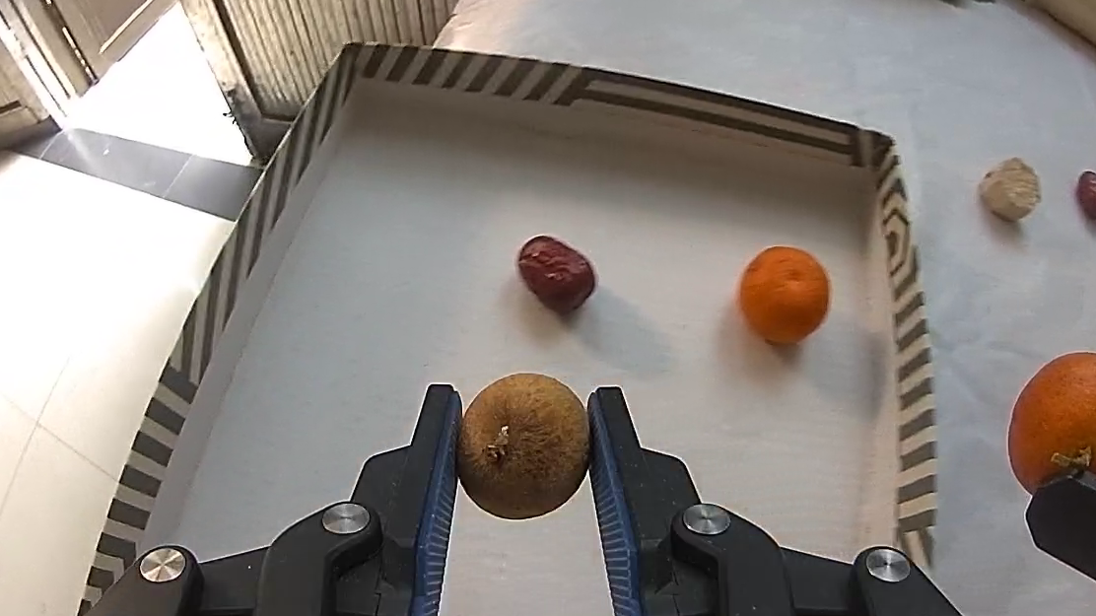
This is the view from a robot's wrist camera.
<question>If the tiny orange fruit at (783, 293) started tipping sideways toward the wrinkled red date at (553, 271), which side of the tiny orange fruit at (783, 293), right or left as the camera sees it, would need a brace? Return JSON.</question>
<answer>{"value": "left"}</answer>
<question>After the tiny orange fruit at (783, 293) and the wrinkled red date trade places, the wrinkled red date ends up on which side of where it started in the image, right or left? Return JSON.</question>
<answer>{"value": "right"}</answer>
